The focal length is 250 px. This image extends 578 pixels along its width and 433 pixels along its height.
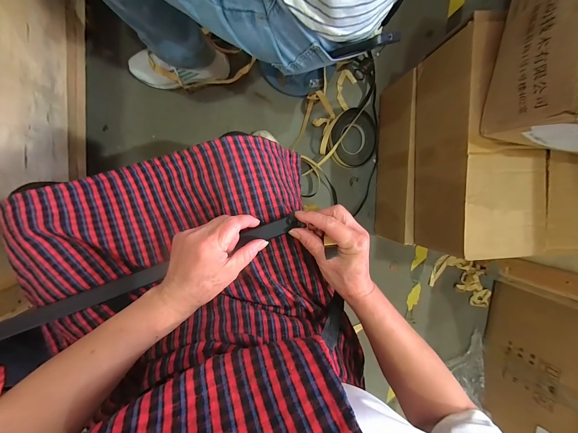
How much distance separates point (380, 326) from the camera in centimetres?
28.6

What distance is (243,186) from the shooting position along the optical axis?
1.000 ft

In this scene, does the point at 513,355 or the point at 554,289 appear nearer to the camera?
the point at 554,289

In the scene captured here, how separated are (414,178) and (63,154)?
0.806 metres

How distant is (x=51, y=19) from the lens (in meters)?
0.498

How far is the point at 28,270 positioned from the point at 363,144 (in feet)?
2.490

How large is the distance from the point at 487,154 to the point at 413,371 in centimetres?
43.2

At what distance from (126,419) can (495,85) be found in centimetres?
64.6

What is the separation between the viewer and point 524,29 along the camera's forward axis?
38.4cm

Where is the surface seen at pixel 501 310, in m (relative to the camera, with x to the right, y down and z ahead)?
(0.728, 0.323, 0.866)

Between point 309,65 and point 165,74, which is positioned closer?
point 309,65

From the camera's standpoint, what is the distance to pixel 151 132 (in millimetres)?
699

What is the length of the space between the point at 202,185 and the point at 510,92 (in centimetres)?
49.6

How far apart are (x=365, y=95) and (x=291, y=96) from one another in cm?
23.0

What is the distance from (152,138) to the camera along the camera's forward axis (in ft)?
2.304

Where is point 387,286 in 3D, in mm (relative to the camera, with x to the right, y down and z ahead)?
(325, 233, 837)

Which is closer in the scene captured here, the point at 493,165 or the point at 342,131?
the point at 493,165

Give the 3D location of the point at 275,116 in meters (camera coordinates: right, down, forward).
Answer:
(-0.039, -0.292, 0.735)

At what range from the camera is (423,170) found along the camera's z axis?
60.5cm

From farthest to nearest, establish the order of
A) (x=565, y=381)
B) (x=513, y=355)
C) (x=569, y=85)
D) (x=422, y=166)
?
(x=513, y=355)
(x=565, y=381)
(x=422, y=166)
(x=569, y=85)

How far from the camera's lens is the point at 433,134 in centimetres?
57.3

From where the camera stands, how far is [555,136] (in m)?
0.375

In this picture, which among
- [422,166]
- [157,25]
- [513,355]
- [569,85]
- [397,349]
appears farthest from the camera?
[513,355]
